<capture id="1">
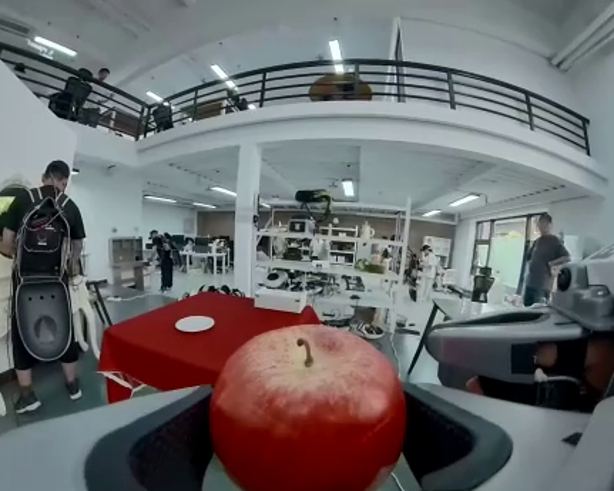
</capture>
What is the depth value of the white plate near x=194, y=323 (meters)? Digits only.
0.77
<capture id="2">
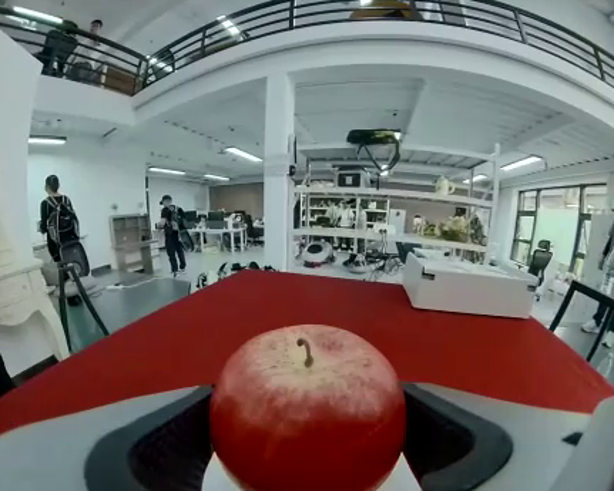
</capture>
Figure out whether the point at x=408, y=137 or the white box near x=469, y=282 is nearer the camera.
white box near x=469, y=282
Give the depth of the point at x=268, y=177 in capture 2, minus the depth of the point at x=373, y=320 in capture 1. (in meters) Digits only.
-0.61
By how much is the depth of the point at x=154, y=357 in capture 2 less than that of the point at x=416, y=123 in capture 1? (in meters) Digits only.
2.12
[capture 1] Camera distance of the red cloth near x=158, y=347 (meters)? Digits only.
0.57
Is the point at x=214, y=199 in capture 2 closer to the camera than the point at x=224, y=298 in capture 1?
Nope.
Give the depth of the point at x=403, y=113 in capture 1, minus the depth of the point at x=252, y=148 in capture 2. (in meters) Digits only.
-2.96
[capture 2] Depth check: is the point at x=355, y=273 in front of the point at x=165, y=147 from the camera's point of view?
Yep.
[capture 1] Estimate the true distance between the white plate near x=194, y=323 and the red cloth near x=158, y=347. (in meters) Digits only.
0.21
